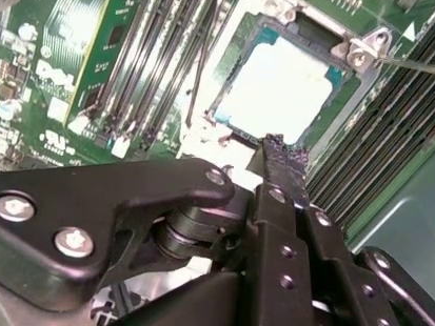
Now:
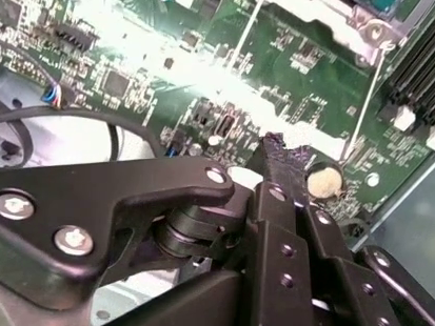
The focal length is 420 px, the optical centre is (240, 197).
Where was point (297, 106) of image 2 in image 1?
hidden
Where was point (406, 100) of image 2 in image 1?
hidden
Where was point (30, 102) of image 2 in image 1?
hidden
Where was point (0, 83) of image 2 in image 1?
out of view
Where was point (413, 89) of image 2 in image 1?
hidden
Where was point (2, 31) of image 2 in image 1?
out of view
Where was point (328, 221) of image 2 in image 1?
on the gripper
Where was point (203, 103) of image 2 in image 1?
hidden
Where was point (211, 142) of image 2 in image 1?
hidden
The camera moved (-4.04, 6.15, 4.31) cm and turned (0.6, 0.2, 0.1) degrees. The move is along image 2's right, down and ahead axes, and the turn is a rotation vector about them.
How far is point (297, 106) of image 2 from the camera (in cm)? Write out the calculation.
In image 1: hidden, so can't triangulate
Depth by eye: about 21.5 cm
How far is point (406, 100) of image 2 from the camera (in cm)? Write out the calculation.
In image 1: hidden, so can't triangulate
Depth by eye: about 20.2 cm
